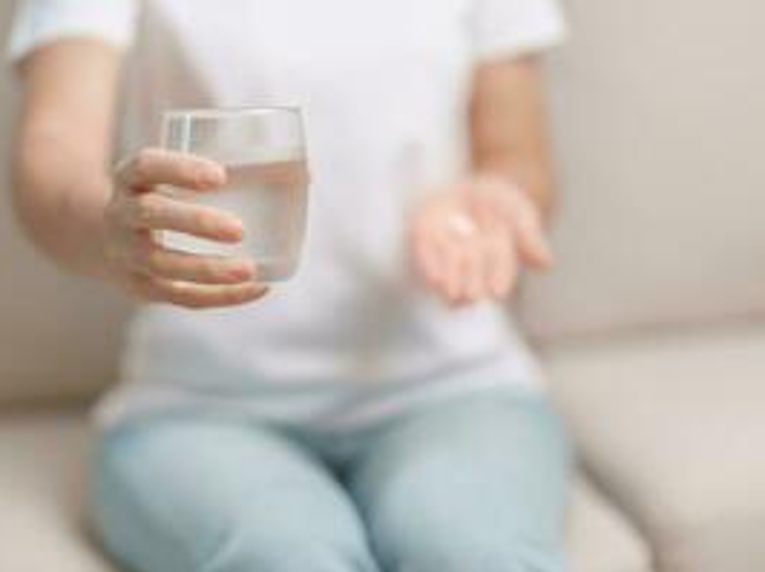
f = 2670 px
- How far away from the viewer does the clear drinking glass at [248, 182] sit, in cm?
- 134.7 centimetres.
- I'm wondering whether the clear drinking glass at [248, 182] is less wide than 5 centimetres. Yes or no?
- No.
